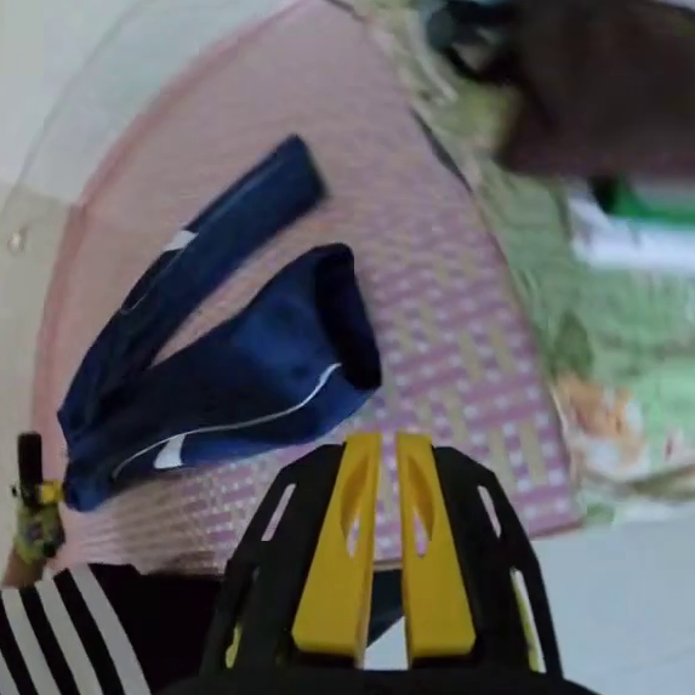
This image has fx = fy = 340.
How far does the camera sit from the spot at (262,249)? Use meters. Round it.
0.50
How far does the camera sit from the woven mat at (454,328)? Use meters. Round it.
0.32
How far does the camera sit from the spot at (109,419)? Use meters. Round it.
0.58
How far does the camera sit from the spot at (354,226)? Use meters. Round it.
0.42
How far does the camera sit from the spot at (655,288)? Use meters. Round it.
0.19
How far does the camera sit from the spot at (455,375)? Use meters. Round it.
0.30
